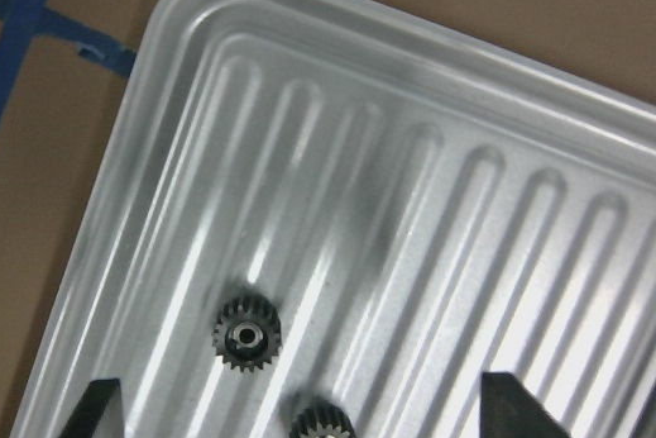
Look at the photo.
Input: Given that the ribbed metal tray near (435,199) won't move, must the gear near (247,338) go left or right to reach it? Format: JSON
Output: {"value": "right"}
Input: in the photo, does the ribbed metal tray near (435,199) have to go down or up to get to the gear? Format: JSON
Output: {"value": "down"}
